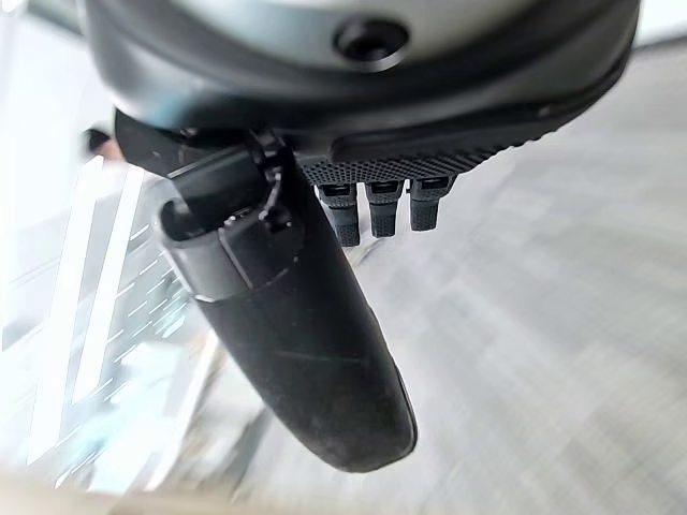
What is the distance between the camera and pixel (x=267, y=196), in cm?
5.8
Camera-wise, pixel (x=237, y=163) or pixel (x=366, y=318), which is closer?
pixel (x=237, y=163)
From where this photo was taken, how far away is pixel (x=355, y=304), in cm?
7.5
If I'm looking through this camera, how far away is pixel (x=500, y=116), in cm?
5.2
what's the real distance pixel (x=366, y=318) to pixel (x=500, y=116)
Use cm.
4.9
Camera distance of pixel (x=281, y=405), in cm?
7.6
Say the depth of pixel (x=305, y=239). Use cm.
6.3
